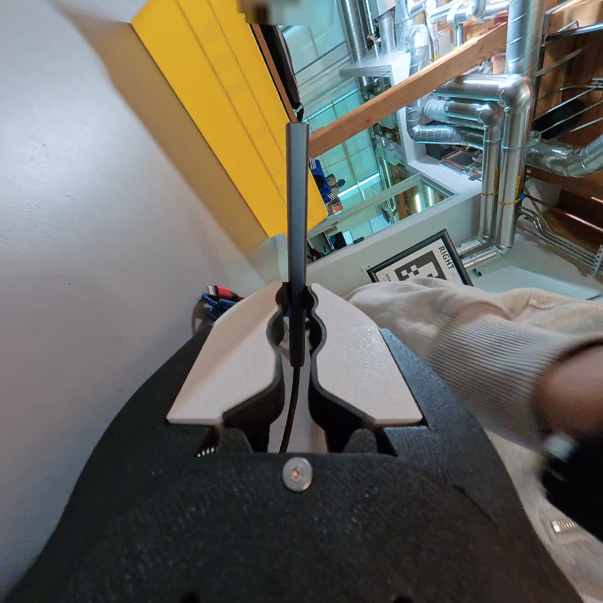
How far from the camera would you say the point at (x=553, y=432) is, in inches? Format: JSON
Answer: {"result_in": 6.1}
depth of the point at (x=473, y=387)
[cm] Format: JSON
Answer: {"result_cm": 20.5}
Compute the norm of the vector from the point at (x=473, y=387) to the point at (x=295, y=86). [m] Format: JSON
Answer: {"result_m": 1.682}
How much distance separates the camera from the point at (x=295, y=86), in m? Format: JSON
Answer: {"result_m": 1.352}
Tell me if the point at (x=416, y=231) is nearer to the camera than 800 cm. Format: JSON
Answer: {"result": true}
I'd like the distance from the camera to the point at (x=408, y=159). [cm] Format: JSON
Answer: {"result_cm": 402.0}
